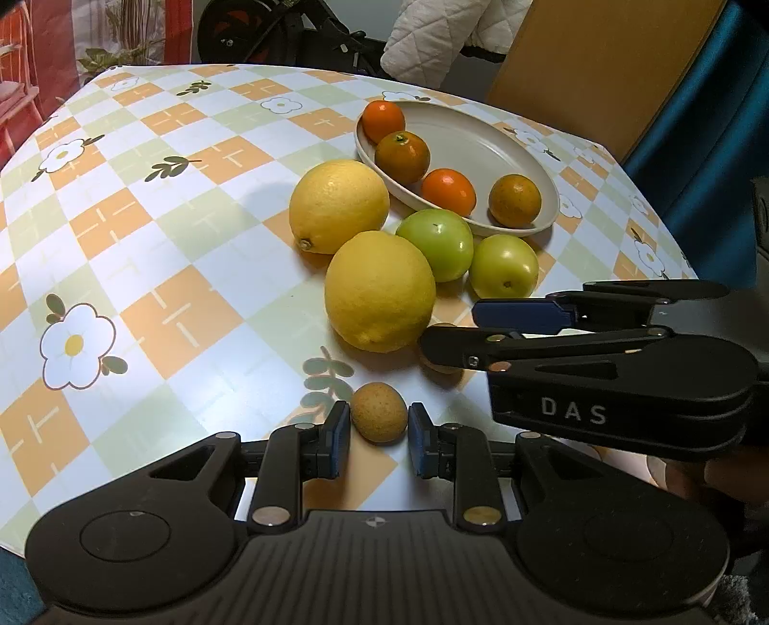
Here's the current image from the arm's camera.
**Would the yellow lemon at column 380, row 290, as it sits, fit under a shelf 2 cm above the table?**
no

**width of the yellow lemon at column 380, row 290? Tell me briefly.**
About 5.2 cm across.

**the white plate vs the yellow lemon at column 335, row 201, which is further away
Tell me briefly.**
The more distant is the white plate.

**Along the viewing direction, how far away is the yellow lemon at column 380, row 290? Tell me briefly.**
Looks like 15.6 cm.

